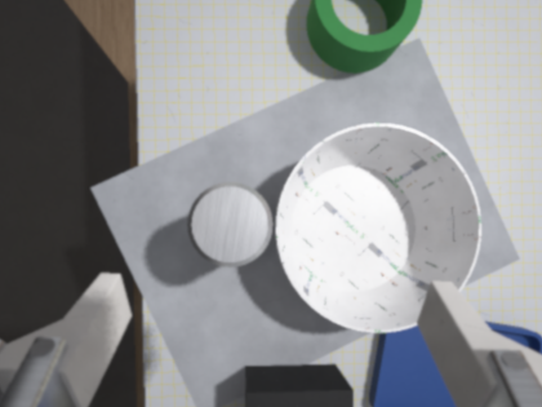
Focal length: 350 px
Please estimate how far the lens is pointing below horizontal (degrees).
About 84°.
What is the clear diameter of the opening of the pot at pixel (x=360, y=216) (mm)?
About 185 mm.
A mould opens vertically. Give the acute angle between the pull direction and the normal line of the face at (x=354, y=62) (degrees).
About 90°.
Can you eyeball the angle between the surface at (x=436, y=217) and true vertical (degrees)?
About 25°.
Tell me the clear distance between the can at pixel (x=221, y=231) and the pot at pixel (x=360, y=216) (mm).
About 7 mm.
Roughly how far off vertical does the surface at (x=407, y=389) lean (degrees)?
About 90°.
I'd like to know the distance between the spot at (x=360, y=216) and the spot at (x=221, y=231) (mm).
About 190 mm.
